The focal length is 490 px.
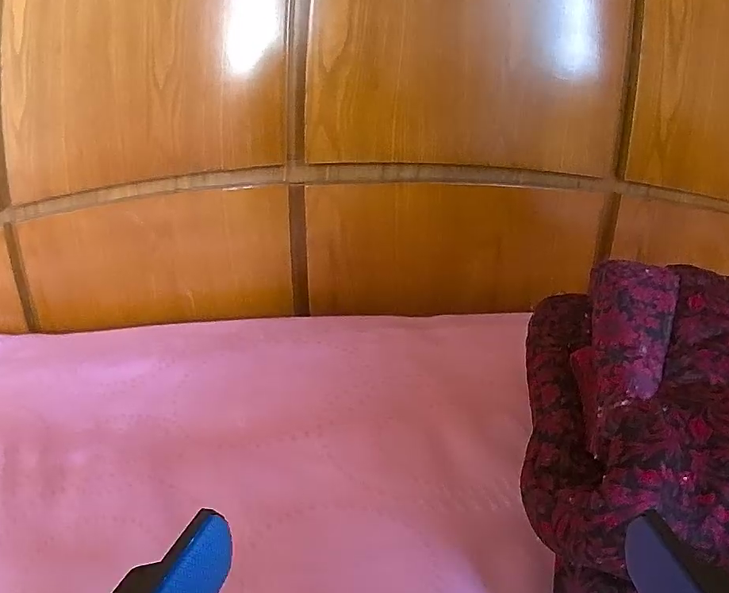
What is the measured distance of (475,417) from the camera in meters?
0.343

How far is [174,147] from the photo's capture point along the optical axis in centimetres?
52.5

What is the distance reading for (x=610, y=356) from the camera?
0.216m

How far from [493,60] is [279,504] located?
499 millimetres

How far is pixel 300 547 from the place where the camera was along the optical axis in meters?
0.240

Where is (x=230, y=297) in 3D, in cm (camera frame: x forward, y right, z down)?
(59.8, -16.8, -0.3)

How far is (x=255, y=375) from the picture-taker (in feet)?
1.369

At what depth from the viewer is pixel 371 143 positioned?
0.540 m

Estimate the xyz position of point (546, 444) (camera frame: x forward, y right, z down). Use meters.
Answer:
(0.213, 0.086, 0.069)

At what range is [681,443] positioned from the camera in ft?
0.474

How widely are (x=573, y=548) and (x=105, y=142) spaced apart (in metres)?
0.604

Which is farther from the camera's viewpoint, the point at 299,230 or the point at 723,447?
the point at 299,230

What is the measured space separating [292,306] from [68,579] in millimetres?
427

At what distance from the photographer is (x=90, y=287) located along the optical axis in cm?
57.2

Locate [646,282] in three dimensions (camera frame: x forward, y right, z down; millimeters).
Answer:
(246, 159, -13)

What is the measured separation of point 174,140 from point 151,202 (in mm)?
78

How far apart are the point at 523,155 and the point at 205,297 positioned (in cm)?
42.3

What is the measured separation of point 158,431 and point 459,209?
411 millimetres

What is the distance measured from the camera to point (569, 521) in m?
0.152

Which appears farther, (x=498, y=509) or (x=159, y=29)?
(x=159, y=29)

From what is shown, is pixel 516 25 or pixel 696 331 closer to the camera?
pixel 696 331

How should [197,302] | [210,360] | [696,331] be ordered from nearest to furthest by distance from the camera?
1. [696,331]
2. [210,360]
3. [197,302]

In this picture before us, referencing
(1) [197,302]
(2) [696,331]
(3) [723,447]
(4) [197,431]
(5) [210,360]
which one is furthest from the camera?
(1) [197,302]
